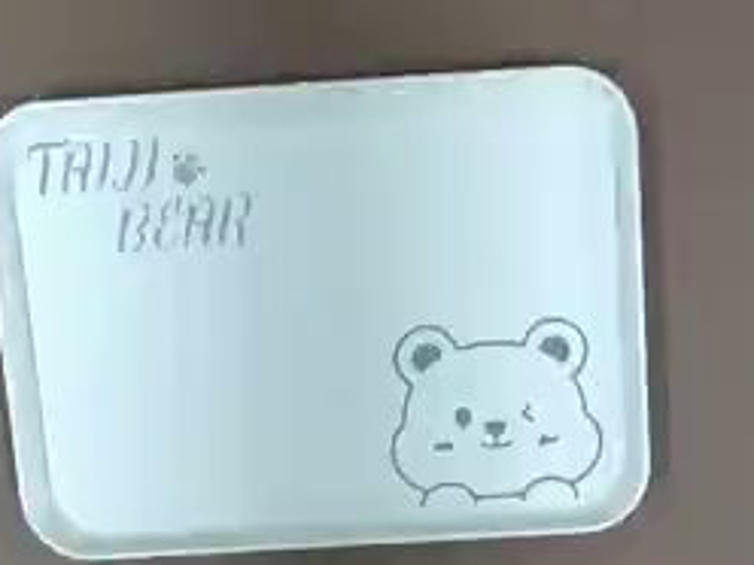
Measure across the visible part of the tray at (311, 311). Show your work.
Actual size ≈ 22.3 cm
Edge pixels: (303, 82), (335, 546)
Apparent size = √((335 - 303)² + (546 - 82)²) = 465 px
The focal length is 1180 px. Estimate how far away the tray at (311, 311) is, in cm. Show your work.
Distance = focal length · actual size / apparent size = 1180 · 22.3 / 465 = 56.6 cm
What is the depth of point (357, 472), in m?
0.577
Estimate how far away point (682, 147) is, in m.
0.549
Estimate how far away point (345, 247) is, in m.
0.559
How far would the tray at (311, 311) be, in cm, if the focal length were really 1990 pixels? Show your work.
Distance = focal length · actual size / apparent size = 1990 · 22.3 / 465 = 95.4 cm
